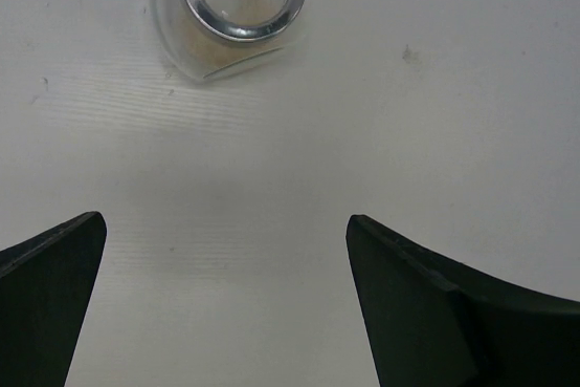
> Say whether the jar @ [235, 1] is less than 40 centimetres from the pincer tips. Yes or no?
yes
